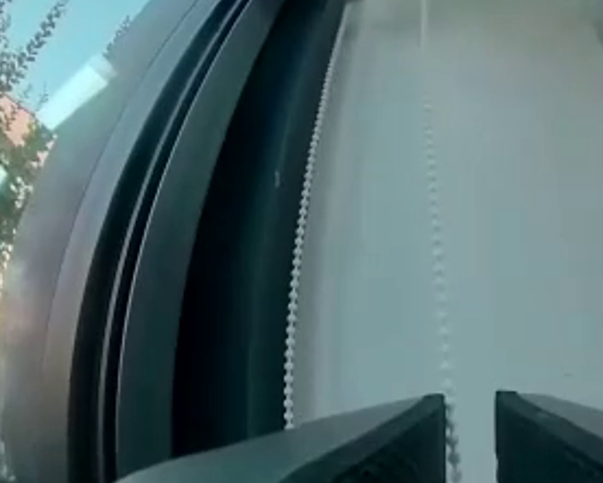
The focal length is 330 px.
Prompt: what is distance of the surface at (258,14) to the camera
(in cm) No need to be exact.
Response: 26 centimeters

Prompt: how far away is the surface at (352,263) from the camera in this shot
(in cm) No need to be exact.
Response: 20 centimeters

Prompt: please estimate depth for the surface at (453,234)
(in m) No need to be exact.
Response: 0.17 meters

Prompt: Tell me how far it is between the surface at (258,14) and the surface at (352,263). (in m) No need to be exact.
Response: 0.22 meters

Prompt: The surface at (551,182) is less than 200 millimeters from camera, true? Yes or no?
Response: Yes

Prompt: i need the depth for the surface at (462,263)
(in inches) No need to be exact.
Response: 6 inches

